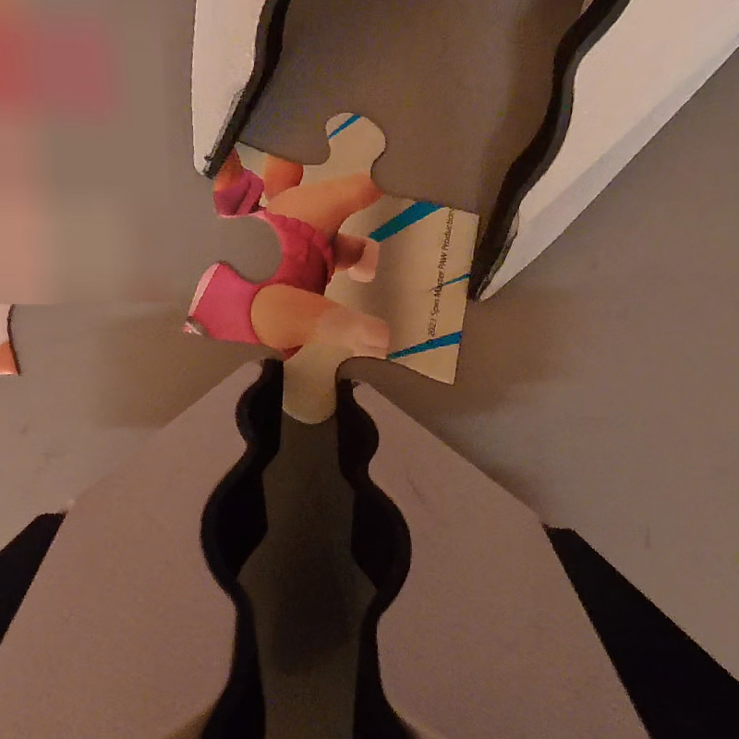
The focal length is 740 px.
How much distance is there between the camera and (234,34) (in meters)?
0.136

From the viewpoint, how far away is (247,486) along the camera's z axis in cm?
10.2

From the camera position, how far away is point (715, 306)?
0.186 m

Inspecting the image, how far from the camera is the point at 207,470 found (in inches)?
4.04
